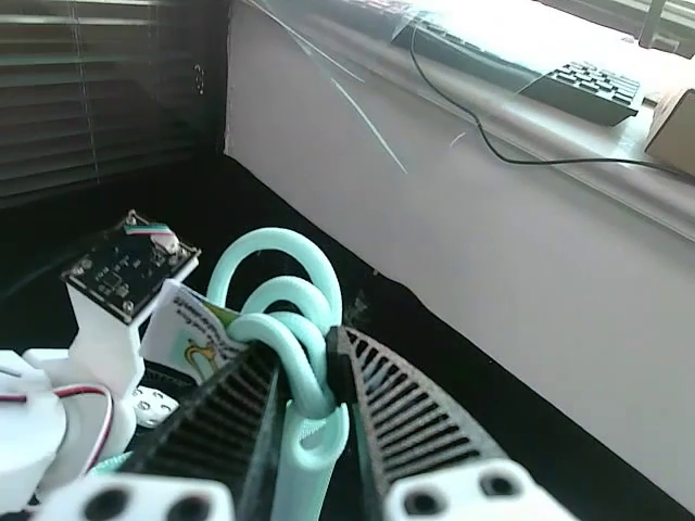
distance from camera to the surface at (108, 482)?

0.075 m

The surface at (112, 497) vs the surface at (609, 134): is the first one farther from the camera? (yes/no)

no

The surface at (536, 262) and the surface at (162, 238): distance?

0.361 m

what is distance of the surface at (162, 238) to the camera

0.197 m

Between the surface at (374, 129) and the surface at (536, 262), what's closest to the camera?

the surface at (536, 262)

